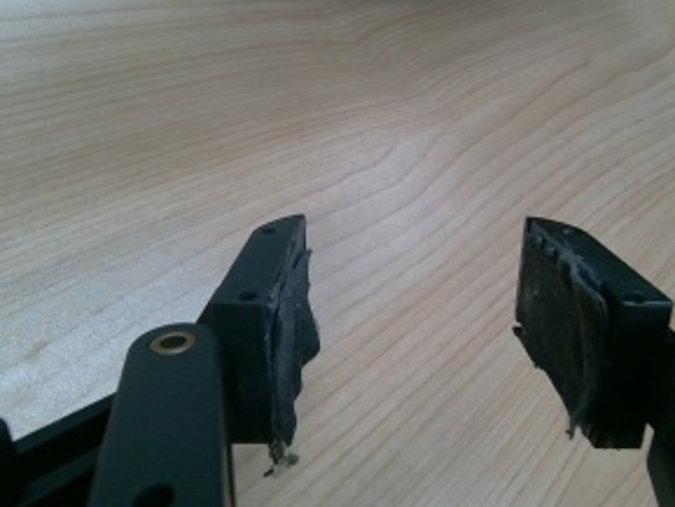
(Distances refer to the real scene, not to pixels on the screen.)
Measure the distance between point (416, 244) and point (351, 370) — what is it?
2.01 inches

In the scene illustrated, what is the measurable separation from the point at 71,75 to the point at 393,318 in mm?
120

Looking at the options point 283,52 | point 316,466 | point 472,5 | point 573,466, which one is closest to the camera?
point 316,466

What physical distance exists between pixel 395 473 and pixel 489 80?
174 millimetres

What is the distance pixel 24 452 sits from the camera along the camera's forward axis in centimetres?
6.4

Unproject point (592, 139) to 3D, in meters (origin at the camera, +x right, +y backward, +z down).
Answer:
(0.123, -0.237, -0.055)

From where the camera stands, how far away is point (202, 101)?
6.49 inches

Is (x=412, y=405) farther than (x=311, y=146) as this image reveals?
No

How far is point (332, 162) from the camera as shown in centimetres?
17.3

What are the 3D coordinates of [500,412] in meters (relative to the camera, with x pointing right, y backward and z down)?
(0.051, -0.155, 0.049)

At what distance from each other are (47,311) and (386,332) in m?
0.089

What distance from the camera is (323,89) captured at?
0.612 ft

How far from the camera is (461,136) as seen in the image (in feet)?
0.666

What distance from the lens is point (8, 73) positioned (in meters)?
0.145

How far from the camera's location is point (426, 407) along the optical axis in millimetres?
147

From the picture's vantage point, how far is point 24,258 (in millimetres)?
126

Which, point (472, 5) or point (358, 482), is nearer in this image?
point (358, 482)

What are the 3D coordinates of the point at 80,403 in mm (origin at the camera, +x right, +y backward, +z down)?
(-58, -118, 34)

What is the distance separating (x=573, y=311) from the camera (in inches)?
3.18

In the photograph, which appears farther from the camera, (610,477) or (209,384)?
(610,477)

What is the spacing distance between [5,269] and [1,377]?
26 mm

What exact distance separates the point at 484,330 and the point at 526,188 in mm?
71

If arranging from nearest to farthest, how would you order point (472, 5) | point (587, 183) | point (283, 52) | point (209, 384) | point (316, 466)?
point (209, 384) → point (316, 466) → point (283, 52) → point (587, 183) → point (472, 5)
